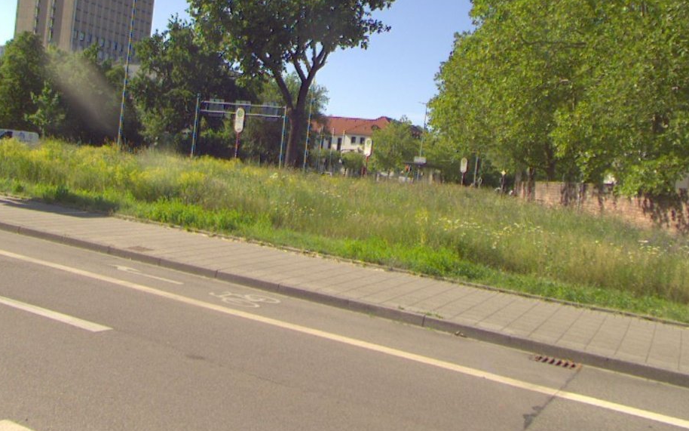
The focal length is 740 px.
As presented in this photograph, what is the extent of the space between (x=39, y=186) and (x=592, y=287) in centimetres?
1223

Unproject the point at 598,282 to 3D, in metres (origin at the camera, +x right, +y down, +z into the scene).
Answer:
(4.15, 1.05, 13.05)

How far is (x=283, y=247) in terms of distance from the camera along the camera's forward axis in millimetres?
13284

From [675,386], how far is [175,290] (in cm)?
550

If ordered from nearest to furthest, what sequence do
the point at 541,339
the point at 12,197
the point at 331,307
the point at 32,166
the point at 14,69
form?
the point at 541,339
the point at 331,307
the point at 12,197
the point at 32,166
the point at 14,69

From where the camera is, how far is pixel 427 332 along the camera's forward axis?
8.88 metres

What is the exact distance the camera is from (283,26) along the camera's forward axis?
97.9ft

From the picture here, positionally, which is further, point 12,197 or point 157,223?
point 12,197

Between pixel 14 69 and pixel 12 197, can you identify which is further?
pixel 14 69

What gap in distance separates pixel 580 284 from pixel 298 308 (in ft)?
19.1

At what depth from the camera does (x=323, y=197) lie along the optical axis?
18.4 m

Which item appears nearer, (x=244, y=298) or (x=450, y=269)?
(x=244, y=298)

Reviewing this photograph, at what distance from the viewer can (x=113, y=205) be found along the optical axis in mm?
15283

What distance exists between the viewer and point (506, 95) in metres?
41.5

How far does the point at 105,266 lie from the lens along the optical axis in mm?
10112

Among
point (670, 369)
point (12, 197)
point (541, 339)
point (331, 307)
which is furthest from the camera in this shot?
point (12, 197)

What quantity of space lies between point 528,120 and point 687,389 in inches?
1610

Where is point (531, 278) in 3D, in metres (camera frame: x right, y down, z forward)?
(2.84, 0.91, 12.02)

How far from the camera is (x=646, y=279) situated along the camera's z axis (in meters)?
12.8

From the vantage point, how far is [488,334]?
889cm

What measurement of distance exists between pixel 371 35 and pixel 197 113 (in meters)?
48.0

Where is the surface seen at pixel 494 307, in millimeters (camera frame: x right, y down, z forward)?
(1995, 1189, 10519)

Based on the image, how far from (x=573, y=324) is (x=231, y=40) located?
22.3m
